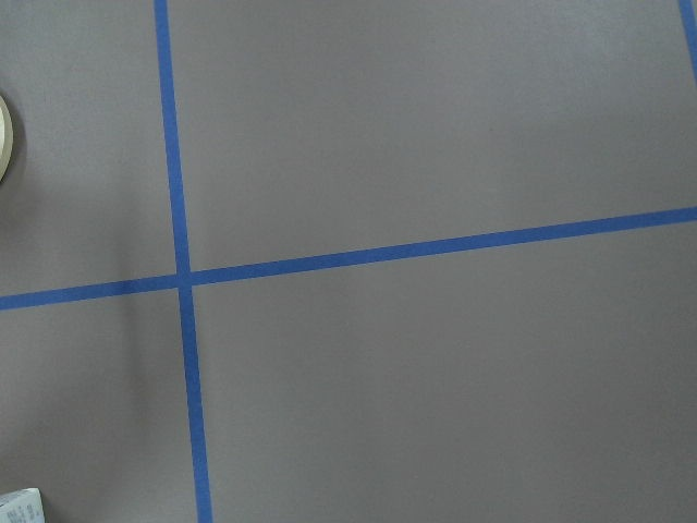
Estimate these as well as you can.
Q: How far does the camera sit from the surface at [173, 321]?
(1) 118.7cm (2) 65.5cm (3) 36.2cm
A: 3
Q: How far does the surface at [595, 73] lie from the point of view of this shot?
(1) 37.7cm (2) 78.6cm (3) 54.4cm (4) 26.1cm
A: 1
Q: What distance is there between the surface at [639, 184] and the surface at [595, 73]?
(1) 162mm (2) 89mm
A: 2
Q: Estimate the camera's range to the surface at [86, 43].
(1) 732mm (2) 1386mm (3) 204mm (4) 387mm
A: 4
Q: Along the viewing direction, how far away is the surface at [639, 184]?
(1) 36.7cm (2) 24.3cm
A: 1
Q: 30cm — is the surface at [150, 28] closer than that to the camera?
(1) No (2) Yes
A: 1
